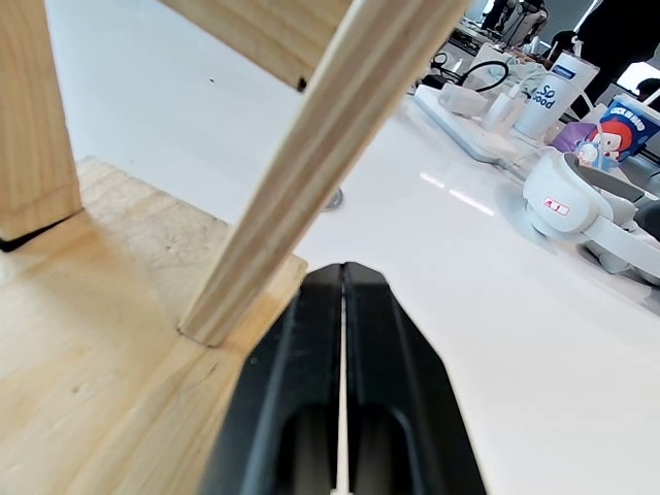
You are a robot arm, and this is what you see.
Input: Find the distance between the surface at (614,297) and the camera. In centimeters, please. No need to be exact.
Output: Depth: 33 cm.
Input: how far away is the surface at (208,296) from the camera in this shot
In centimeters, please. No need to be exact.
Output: Somewhere near 11 cm.
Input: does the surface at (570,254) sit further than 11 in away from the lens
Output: Yes
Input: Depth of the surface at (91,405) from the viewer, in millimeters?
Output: Estimated at 96 mm.
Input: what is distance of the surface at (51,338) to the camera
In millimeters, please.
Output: Around 103 mm.
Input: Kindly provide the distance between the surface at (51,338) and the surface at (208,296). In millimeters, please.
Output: Roughly 53 mm in a straight line.
